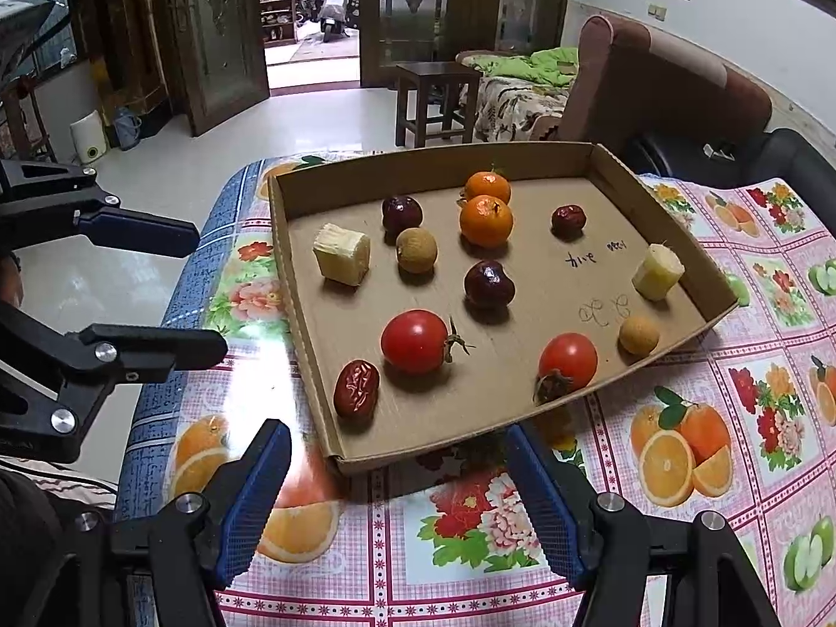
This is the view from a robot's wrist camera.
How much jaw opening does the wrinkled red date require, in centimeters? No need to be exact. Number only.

2

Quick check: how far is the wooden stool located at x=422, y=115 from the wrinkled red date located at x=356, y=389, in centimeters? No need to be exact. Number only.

181

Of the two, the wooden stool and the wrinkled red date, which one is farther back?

wooden stool

